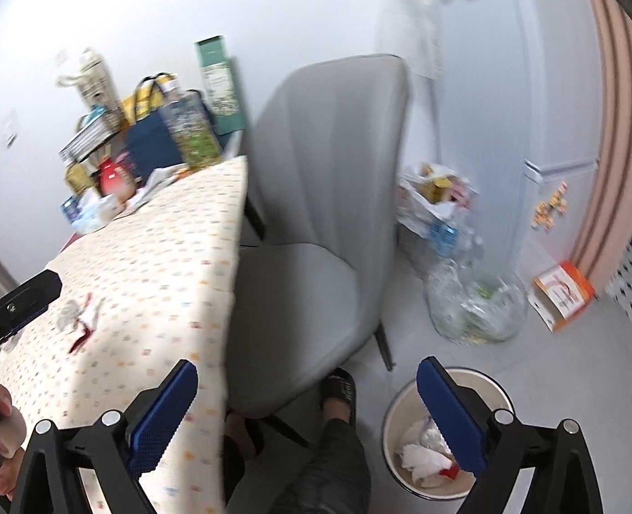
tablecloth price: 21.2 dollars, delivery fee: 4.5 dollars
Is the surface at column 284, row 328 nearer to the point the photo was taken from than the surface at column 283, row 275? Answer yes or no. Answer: Yes.
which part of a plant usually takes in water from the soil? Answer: the roots
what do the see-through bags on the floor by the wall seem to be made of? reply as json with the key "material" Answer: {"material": "plastic"}
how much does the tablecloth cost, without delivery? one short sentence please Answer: the tablecloth costs 21.2 dollars.
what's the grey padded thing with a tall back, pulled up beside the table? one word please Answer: chair
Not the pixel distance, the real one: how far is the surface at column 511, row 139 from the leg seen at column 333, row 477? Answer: 90.3 cm.
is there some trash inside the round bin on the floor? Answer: yes, there is
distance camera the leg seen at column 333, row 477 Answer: 31.1 cm.
